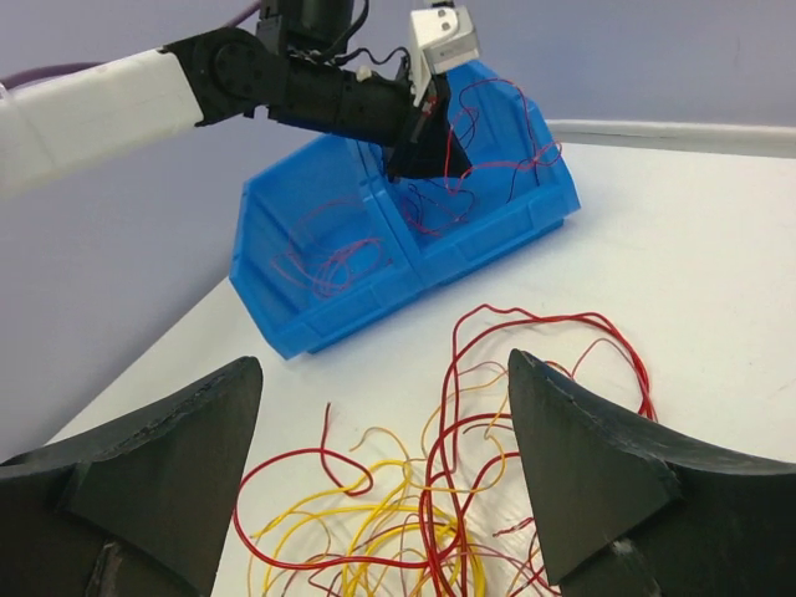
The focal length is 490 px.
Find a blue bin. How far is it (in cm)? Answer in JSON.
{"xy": [341, 245], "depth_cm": 60.4}
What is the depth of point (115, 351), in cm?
66.7
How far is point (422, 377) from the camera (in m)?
0.405
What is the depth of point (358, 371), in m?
0.446
